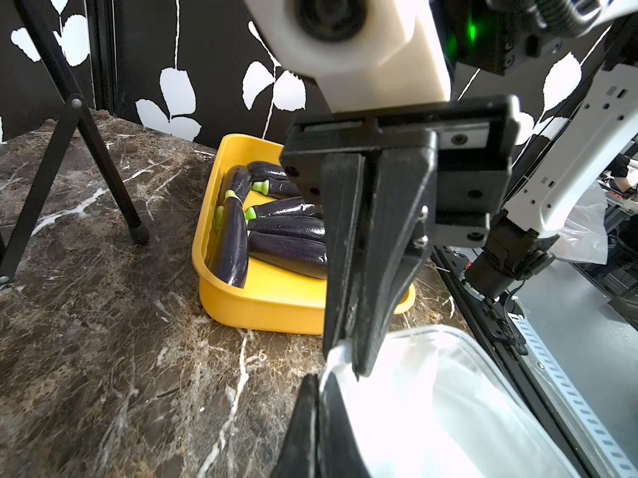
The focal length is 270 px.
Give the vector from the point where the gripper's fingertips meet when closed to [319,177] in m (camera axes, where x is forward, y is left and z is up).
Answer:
(0.025, -0.002, 0.074)

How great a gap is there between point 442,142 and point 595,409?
514 mm

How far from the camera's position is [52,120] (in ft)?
1.43

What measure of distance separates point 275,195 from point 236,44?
31.3cm

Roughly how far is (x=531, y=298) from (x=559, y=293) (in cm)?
13.3

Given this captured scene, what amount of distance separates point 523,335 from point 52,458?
58.6 cm

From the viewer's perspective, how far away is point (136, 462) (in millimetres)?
185

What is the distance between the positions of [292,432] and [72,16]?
2.282 ft

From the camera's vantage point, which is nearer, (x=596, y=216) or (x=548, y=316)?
(x=548, y=316)

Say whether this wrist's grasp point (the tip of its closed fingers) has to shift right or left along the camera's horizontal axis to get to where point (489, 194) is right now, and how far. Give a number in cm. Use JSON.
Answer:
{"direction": "right", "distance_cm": 7.0}

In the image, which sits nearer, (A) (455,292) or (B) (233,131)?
(A) (455,292)

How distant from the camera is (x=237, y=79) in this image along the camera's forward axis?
0.57 m

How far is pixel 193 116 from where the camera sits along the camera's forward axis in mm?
603

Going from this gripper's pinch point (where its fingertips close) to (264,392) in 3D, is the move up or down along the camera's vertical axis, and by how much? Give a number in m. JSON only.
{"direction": "down", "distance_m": 0.084}

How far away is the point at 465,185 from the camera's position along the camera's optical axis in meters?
0.11

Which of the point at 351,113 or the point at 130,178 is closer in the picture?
the point at 351,113

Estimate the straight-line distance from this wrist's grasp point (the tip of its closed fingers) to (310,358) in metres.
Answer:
0.20

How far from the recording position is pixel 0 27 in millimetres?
341

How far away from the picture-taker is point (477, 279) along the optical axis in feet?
1.49

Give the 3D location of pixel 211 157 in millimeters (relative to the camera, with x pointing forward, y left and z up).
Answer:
(535, 218, 155)

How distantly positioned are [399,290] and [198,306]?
0.24m

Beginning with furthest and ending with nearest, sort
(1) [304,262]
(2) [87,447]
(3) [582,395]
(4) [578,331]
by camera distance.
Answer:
(4) [578,331]
(3) [582,395]
(1) [304,262]
(2) [87,447]

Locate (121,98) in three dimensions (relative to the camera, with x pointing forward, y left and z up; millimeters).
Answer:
(573, 437, 290)

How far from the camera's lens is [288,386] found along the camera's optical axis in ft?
0.85

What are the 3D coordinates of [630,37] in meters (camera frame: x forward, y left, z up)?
(0.274, -0.317, 0.192)

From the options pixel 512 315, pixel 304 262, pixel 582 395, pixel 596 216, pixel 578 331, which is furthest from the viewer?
pixel 596 216

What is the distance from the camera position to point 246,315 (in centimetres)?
25.5
